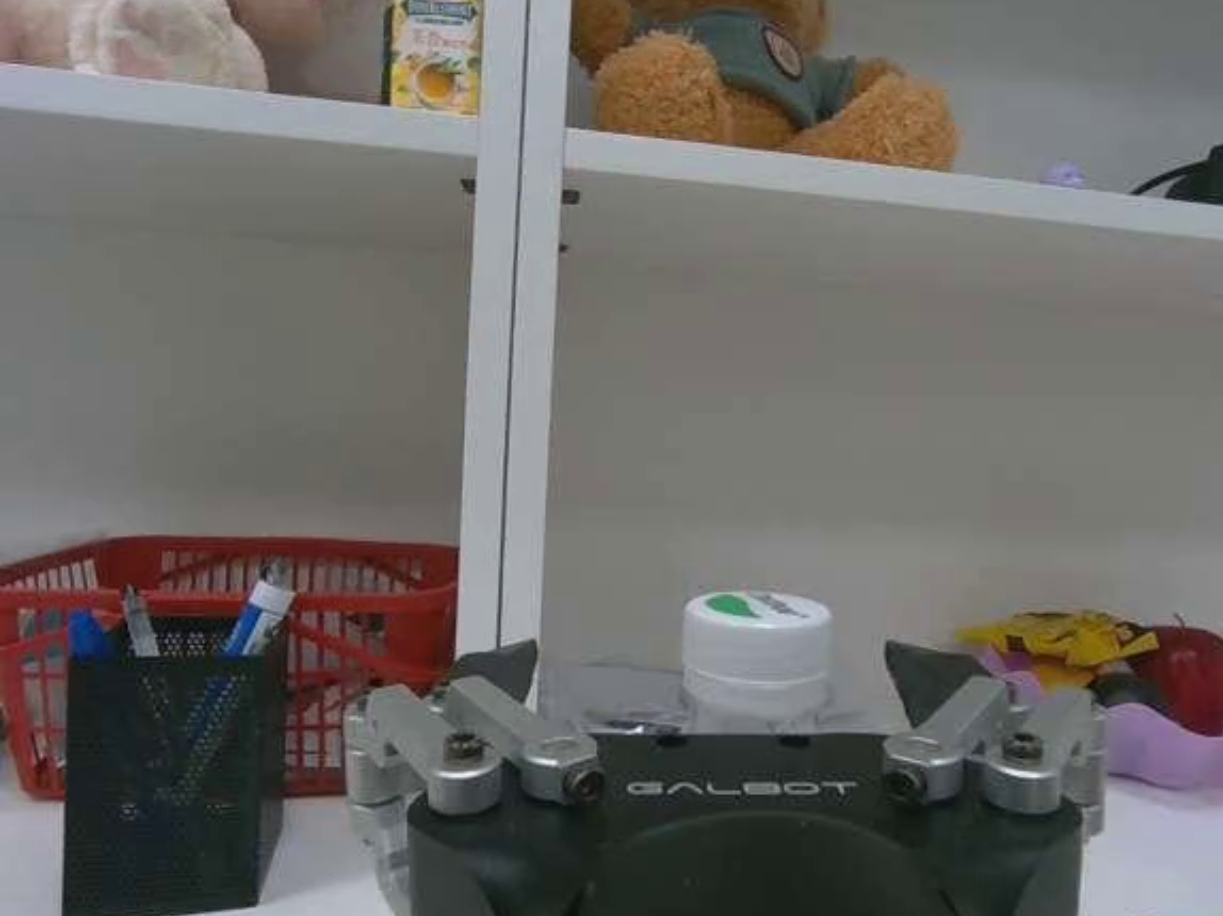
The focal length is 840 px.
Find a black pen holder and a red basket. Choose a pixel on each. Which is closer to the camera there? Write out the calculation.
Black pen holder: pixel (173, 731), depth ≈ 33.6 cm
Red basket: pixel (371, 623), depth ≈ 44.2 cm
Depths: 33.6 < 44.2
Answer: black pen holder
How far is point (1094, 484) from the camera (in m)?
0.699
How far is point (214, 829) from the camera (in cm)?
34.2
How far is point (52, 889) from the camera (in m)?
0.354
